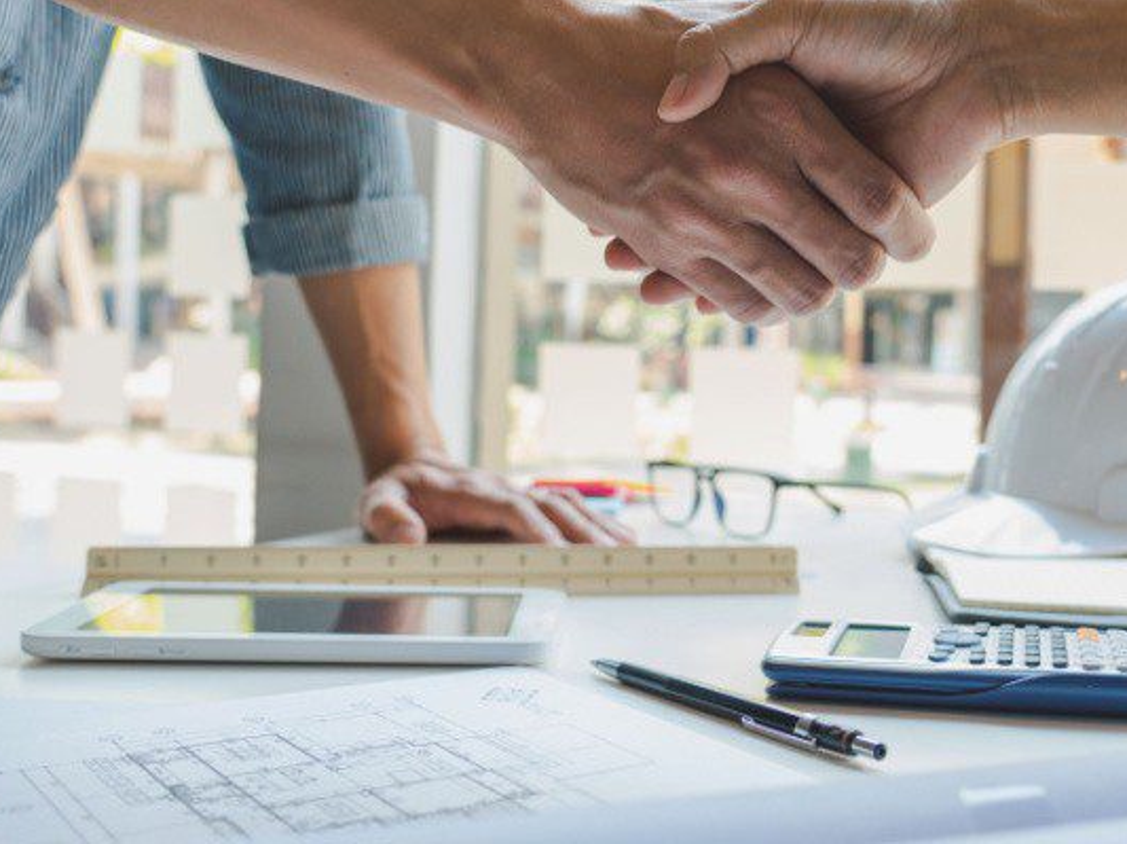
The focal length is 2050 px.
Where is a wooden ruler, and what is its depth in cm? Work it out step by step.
Position in the image: (466, 570)
Edges: (91, 563), (796, 570)
Apparent size = √((796 − 91)² + (570 − 563)²) = 705 px
Physical size ≈ 30.9 cm
Depth = focal length × physical size / apparent size = 2050 × 30.9 / 705 = 89.9 cm
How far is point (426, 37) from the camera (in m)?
0.891
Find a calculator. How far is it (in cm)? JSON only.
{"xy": [1001, 667], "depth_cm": 67.0}
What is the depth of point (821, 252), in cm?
101.1
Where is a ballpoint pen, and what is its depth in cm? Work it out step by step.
Position in the image: (749, 713)
Edges: (590, 663), (887, 756)
Apparent size = √((887 − 590)² + (756 − 663)²) = 311 px
Physical size ≈ 9.7 cm
Depth = focal length × physical size / apparent size = 2050 × 9.7 / 311 = 63.9 cm
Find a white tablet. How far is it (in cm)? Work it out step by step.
Position in the image: (299, 625)
Edges: (24, 633), (552, 625)
Apparent size = √((552 − 24)² + (633 − 625)²) = 528 px
Physical size ≈ 19.6 cm
Depth = focal length × physical size / apparent size = 2050 × 19.6 / 528 = 76.1 cm
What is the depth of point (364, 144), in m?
1.164
